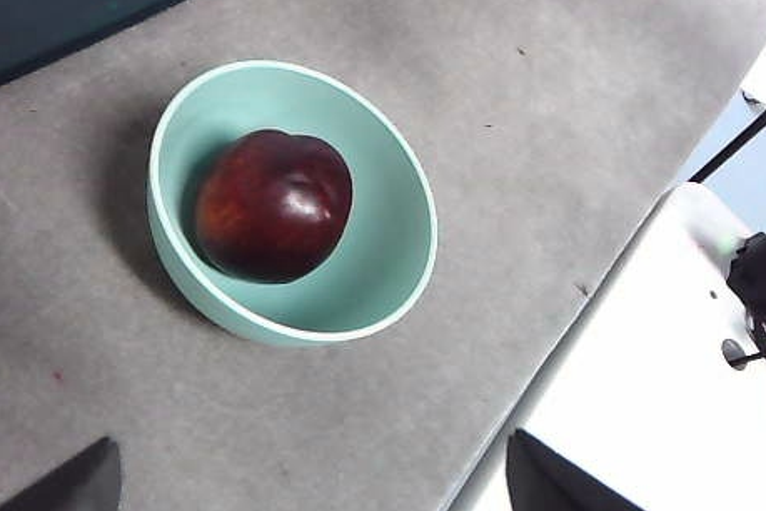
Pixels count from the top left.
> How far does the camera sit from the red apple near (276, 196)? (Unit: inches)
11.3 in
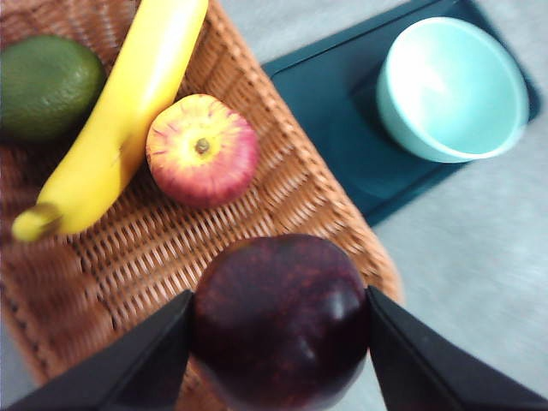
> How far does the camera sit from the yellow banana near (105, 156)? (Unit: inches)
9.2 in
